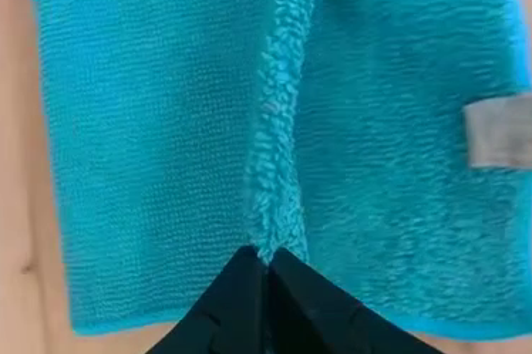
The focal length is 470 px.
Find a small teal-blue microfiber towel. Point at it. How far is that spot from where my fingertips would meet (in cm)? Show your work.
Where the fingertips would meet: pixel (275, 266), depth ~ 10.9 cm
Small teal-blue microfiber towel: pixel (192, 24), depth ~ 15.5 cm
Ahead = object depth - fingertip depth = 15.5 - 10.9 = 4.6 cm
Right of the fingertips ~ -2.3 cm
Down from the fingertips ~ -7.3 cm
Total distance = sqrt(ahead**2 + right**2 + down**2) = sqrt(4.6**2 + (-2.3)**2 + (-7.3)**2) = 8.9 cm
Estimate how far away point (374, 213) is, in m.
0.141
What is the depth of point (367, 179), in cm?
14.1
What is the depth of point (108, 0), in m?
0.160
